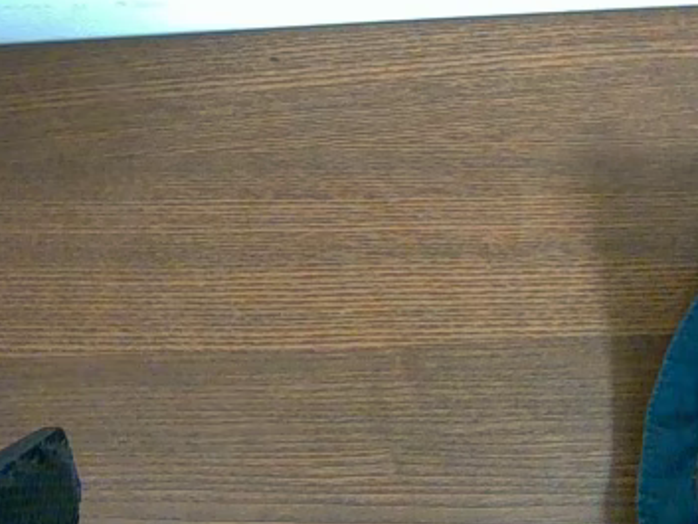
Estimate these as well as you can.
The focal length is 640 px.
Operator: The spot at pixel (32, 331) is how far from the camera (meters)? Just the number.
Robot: 0.289
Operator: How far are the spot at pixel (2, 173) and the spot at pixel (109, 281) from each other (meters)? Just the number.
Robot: 0.074
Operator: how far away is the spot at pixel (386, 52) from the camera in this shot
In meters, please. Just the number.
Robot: 0.289
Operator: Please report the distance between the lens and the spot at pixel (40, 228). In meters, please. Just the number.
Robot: 0.295
